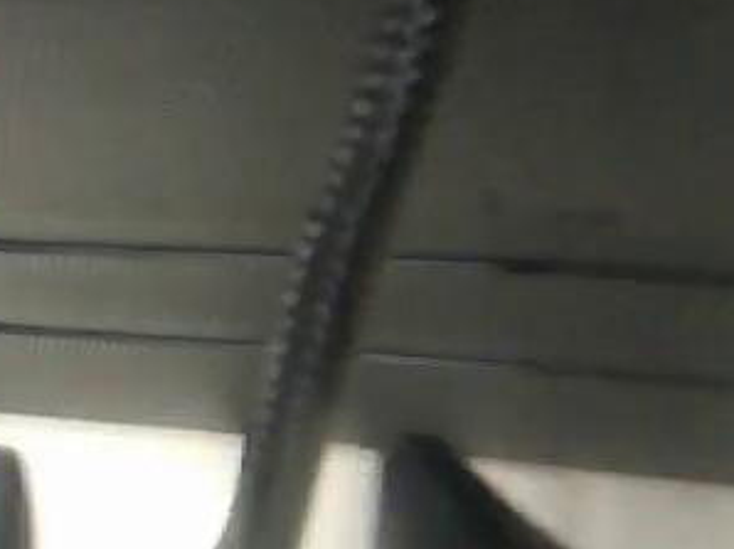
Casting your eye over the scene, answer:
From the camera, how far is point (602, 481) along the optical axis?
0.264 metres

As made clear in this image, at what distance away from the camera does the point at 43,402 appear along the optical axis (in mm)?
261

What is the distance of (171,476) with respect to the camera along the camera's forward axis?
280mm

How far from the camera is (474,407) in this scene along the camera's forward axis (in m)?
0.238

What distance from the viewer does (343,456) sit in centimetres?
27.5

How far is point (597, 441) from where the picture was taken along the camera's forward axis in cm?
24.6

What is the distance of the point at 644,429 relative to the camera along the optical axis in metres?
0.236

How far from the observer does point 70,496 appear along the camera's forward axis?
0.283 m

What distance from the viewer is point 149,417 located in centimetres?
26.9

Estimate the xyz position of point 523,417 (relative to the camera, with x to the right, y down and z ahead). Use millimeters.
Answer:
(29, 27, 239)
